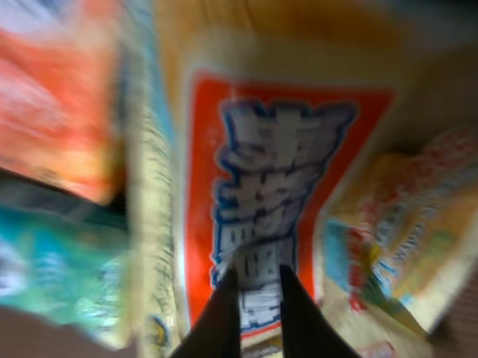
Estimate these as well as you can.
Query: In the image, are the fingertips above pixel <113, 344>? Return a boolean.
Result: true
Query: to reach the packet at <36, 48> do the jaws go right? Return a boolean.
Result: false
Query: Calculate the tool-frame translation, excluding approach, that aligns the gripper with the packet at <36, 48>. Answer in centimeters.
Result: 5.7 to the left, then 6.7 up
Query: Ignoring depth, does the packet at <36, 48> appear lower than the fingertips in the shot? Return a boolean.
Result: false
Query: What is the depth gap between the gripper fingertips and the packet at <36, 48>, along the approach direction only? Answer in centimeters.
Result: 2.0
